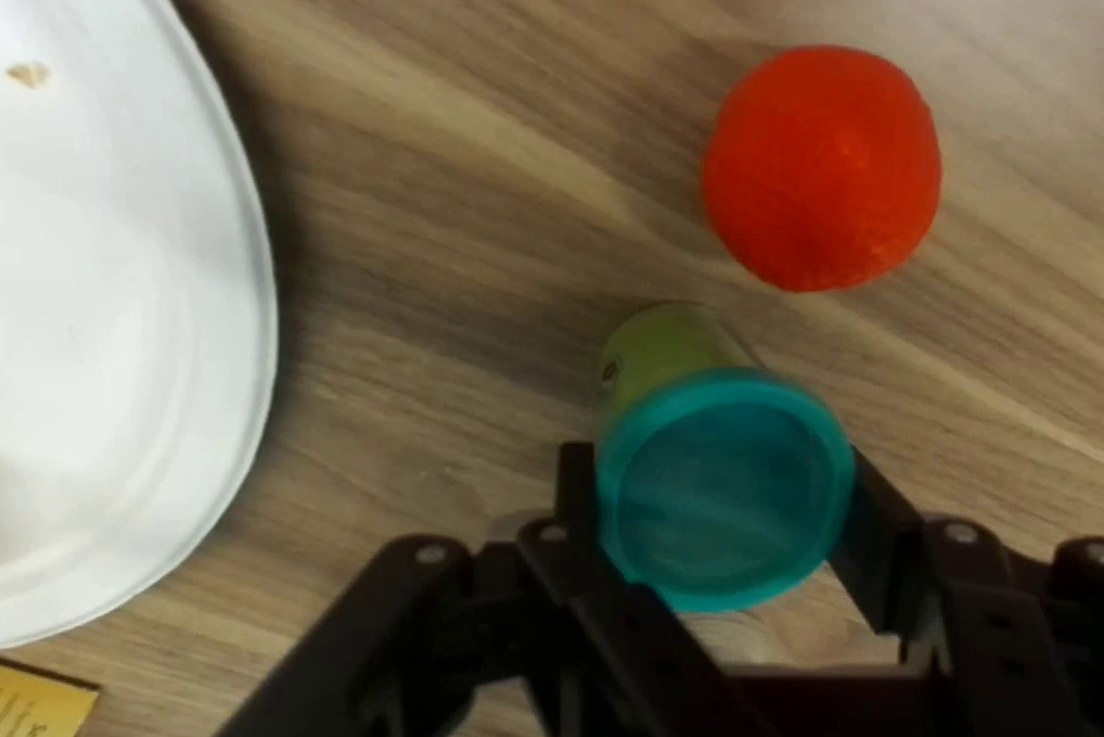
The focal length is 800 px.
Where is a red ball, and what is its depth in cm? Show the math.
Pixel: (821, 168)
Opposite edges: (821, 46), (821, 291)
Size in pixels = 291 - 46 = 245 px
Real size: about 4.3 cm
Depth = focal length * real size / size in pixels = 800 * 4.3 / 245 = 14.0 cm
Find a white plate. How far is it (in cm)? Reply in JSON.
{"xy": [62, 312], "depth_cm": 18.0}
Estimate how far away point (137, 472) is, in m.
0.186
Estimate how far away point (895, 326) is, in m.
0.193
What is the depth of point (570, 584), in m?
0.109
